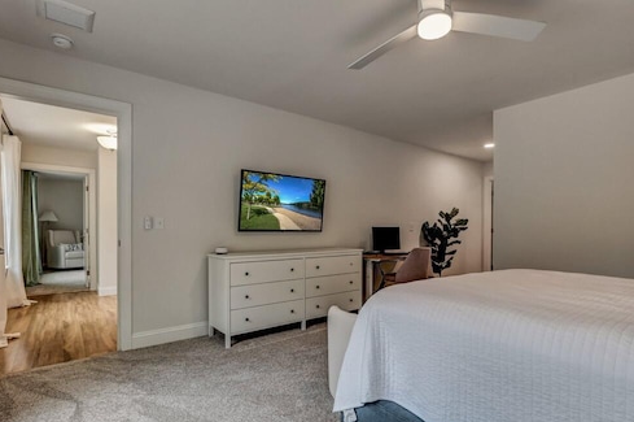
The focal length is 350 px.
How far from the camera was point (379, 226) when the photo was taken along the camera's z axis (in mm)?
4884

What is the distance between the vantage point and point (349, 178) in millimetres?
4529

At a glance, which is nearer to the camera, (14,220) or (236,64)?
(236,64)

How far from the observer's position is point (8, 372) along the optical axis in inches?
97.1

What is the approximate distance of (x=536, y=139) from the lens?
3544 millimetres

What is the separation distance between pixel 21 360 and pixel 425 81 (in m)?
4.04

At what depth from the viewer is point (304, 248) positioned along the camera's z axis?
4.05 m

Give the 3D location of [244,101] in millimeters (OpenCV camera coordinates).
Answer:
(-735, -1097, 3632)

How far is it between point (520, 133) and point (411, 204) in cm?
194

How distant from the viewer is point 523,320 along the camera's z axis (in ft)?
3.58

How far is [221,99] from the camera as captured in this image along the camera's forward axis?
11.4 ft

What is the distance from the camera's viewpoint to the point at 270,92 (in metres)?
3.41

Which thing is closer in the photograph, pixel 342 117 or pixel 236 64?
pixel 236 64

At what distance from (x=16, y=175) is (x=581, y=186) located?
651cm

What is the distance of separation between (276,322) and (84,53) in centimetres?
266

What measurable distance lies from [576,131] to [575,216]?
80 centimetres

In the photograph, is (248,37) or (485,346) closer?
(485,346)

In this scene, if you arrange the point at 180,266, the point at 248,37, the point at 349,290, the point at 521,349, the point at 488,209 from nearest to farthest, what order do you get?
the point at 521,349
the point at 248,37
the point at 180,266
the point at 349,290
the point at 488,209

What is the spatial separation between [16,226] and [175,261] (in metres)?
2.77

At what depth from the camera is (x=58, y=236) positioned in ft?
27.3

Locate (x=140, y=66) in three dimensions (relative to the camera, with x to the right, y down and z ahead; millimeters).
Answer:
(-1423, -1152, 2920)

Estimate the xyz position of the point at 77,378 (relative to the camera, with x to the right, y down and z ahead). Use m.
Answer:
(-1.65, 1.16, 2.33)

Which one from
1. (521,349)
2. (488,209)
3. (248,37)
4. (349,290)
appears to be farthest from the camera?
(488,209)
